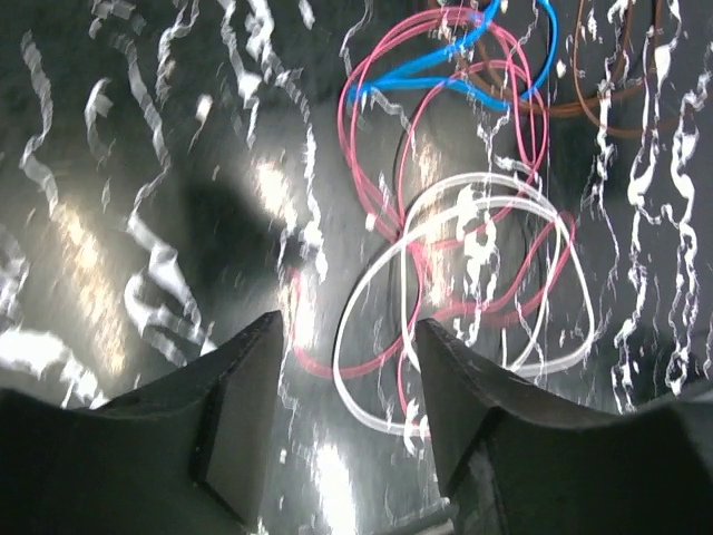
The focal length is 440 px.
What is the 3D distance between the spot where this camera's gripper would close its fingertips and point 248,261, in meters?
0.074

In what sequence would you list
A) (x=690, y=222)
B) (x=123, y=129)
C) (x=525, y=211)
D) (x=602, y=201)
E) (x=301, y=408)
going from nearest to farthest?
(x=123, y=129)
(x=301, y=408)
(x=525, y=211)
(x=602, y=201)
(x=690, y=222)

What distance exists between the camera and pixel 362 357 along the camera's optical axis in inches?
9.25

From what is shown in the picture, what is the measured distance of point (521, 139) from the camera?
0.238 meters

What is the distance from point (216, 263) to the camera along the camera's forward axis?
7.66 inches

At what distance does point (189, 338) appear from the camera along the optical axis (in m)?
0.198

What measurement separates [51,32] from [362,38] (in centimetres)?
12.0

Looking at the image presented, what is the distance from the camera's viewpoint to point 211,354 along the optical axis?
103mm

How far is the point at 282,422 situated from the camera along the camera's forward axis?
22.7 cm

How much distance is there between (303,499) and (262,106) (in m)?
0.208

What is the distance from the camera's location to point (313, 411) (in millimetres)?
232

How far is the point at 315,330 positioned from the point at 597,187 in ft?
0.638

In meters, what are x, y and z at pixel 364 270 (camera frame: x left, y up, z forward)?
(-0.003, 0.001, 0.223)

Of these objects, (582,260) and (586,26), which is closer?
(586,26)

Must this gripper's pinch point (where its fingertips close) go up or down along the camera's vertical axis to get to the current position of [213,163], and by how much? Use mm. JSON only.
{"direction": "up", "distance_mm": 65}

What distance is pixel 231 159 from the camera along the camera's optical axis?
0.610 feet

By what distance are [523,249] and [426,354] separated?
148 millimetres

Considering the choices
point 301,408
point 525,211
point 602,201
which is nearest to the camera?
point 301,408

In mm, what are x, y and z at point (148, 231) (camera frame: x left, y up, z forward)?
(88, 17, 181)

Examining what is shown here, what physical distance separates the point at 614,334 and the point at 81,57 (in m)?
0.346

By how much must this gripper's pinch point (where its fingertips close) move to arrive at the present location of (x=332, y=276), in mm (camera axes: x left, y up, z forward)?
(11, 17, 68)

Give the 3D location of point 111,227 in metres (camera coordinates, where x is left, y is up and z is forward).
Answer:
(0.100, 0.018, 0.176)

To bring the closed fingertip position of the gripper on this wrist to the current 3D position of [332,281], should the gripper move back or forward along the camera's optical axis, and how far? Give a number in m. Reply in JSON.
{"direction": "forward", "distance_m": 0.068}

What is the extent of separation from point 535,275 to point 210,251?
190 mm

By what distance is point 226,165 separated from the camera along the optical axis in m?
0.186

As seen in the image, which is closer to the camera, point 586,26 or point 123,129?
point 123,129

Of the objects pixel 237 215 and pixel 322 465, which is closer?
pixel 237 215
